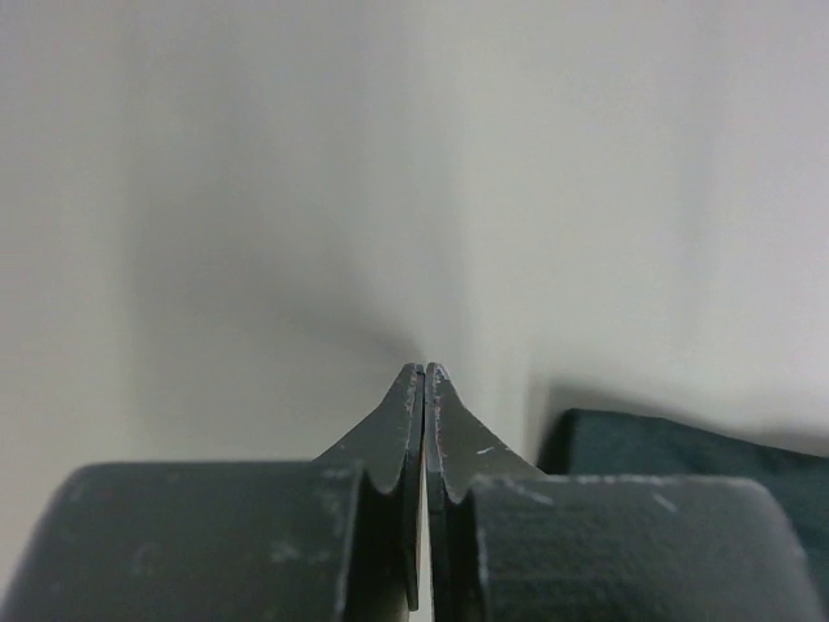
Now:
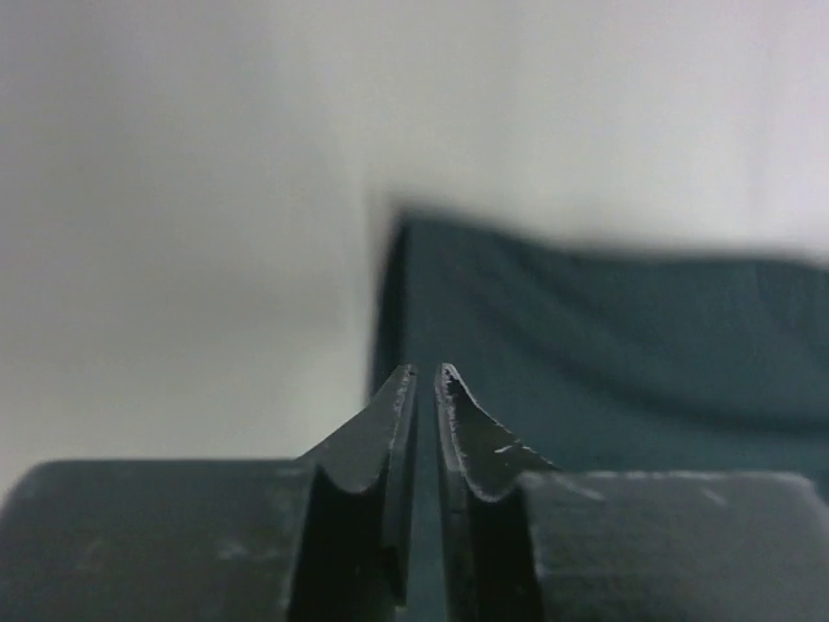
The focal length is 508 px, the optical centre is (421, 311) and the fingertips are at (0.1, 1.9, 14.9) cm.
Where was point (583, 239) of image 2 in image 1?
[767, 431]
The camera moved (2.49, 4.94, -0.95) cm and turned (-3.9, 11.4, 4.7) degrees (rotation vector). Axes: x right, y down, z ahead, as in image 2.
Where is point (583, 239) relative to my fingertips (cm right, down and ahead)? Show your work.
In image 1: (767, 431)
Lens distortion: small
Without the rotation = (767, 431) rotated by (3.9, -11.4, -4.7) degrees = (638, 363)
Parallax in y = 363 − 239 = 124 px
Pixels from centre = 363 − 311 = 52 px
Depth = (focal length × move down − pixels from centre × move ahead) / parallax = (508 × 4.94 − 52 × (-0.95)) / 124 = (2509.52 − (-49.4)) / 124 = 2558.92 / 124 = 20.6 cm
Right of the camera = (x − centre x) × depth / focal length = (583 − 421) × 20.6 / 508 = 6.6 cm
Down from the camera = (y − centre y) × depth / focal length = (239 − 311) × 20.6 / 508 = -2.9 cm
From the fingertips = (right, down, depth) − fingertips = (6.6, -2.9, 20.6) − (0.1, 1.9, 14.9) = (6.5, -4.8, 5.7) cm
Between the fingers? no
